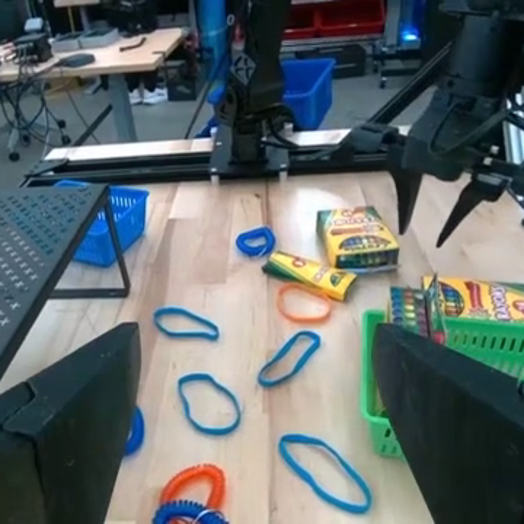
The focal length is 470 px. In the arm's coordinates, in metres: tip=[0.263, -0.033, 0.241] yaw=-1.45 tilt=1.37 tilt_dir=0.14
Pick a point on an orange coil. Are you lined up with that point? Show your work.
Orange coil: at (205, 472)
Spot straight below the gripper: below the picture
Error right in the picture ≈ -0.045 m
Error up in the picture ≈ 0.135 m
Picture right, in the arm's axes = (cos(yaw), sin(yaw)) = (cos(-1.45), sin(-1.45)) = (0.121, -0.993)
Picture up, in the arm's axes = (-sin(yaw), cos(yaw)) = (0.993, 0.121)
Move = error right × picture right + error up × picture up = -0.045 × (0.121, -0.993) + 0.135 × (0.993, 0.121) = (0.129, 0.061) m
New position = tip + move = (0.263, -0.033) + (0.129, 0.061) = (0.392, 0.028) m
Length of the move = √(0.129² + 0.061²) = 0.143 m
Lined up (within 0.02 m)? 0.143 ≥ 0.02, so no
